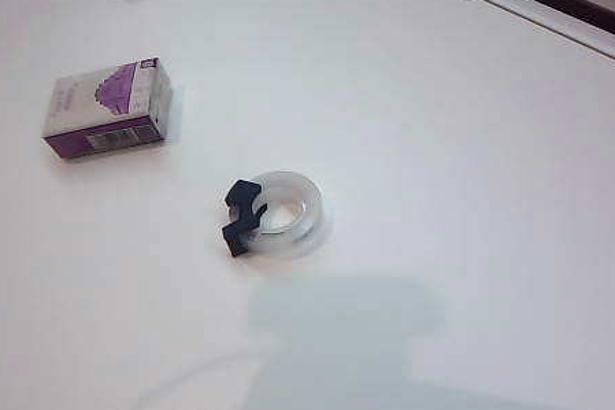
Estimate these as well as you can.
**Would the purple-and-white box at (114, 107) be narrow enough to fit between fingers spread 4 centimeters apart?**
No.

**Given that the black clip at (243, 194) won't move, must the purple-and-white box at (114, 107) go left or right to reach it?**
Right.

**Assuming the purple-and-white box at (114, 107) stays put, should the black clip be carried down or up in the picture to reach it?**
Up.

